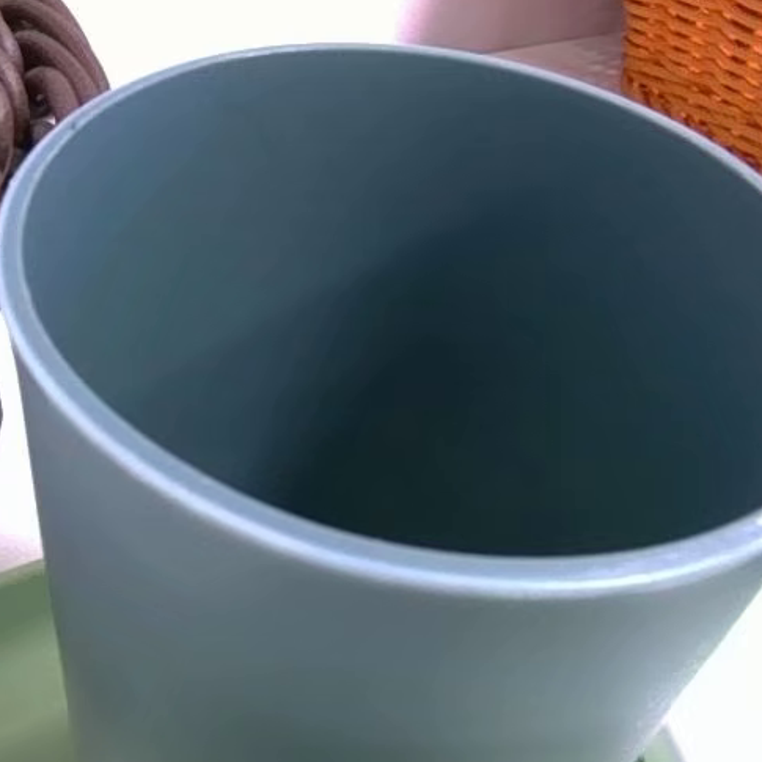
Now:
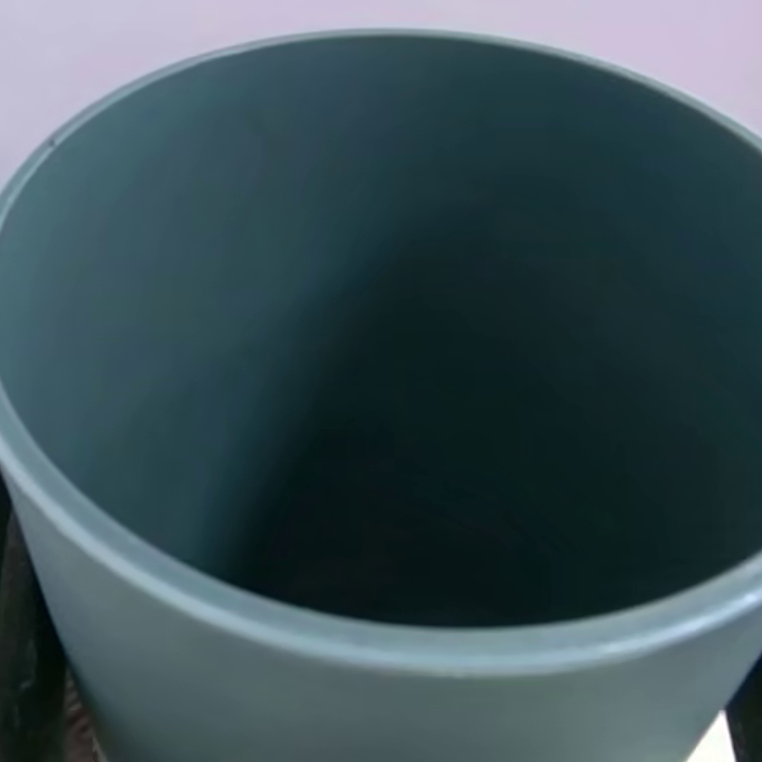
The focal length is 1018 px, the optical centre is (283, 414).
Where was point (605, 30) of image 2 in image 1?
out of view
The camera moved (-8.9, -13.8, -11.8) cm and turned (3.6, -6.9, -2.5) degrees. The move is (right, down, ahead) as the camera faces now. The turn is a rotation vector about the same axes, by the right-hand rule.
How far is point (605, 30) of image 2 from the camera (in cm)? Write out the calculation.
Same point in image 1: out of view, so can't triangulate
Depth ≈ 28.9 cm
